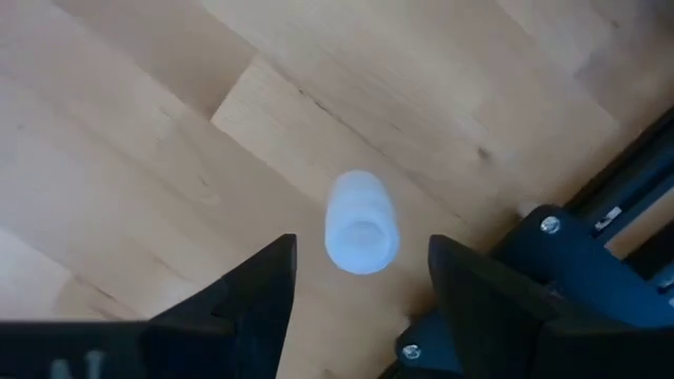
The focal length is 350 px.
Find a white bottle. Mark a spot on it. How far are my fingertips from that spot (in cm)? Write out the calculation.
Where the fingertips would meet: at (369, 247), depth: about 10.9 cm
White bottle: at (361, 227), depth: about 14.3 cm
Forward = object depth - fingertip depth = 14.3 - 10.9 = 3.4 cm
Right of the fingertips: about 0.0 cm
Down from the fingertips: about -0.2 cm
Total distance = sqrt(forward^2 + right^2 + down^2) = sqrt(3.4^2 + 0.0^2 + (-0.2)^2) = 3.4 cm
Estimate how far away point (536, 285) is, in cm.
7.2
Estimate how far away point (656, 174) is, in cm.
17.0
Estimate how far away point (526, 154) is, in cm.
18.7
